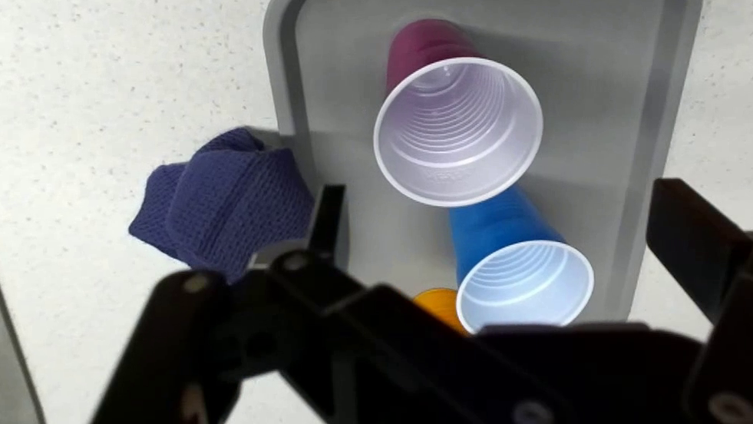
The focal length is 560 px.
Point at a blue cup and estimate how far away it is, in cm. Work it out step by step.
Position in the image: (503, 227)
Endpoints: (457, 262), (579, 252)
Apparent span = √((579 - 457)² + (262 - 252)²) = 122 px
Real span ≈ 8.2 cm
Depth = focal length × real span / apparent span = 560 × 8.2 / 122 = 37.6 cm
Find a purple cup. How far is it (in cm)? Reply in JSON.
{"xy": [427, 44], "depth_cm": 33.3}
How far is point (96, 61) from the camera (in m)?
0.387
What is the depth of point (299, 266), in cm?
11.1
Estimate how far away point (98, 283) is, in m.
0.486
